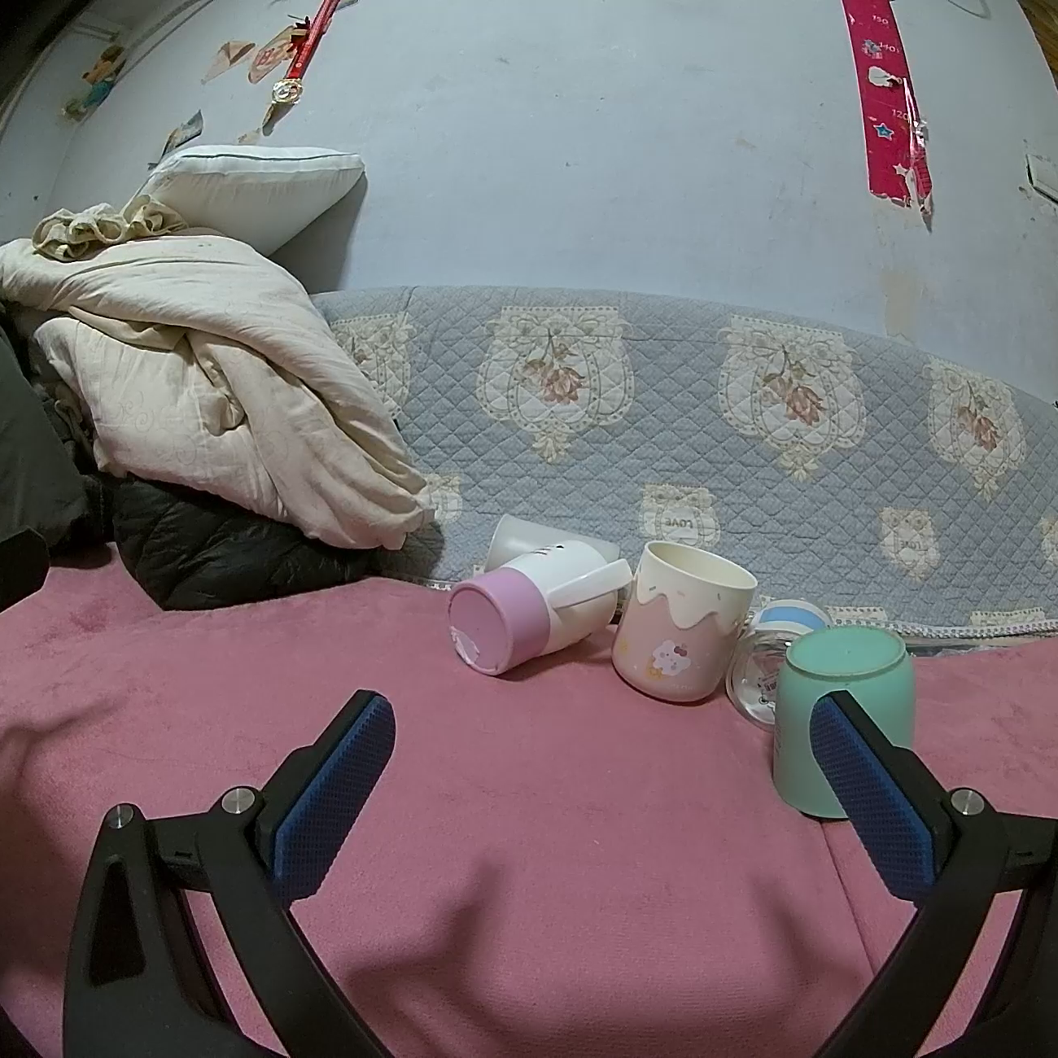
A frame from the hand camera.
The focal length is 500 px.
Give the pixel coordinates of a pink-and-white mug.
523,623

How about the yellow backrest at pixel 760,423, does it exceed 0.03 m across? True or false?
I don't see the yellow backrest anywhere in the frame.

Is the cream-and-pink cup at pixel 682,636's width under 0.03 m? True or false?
false

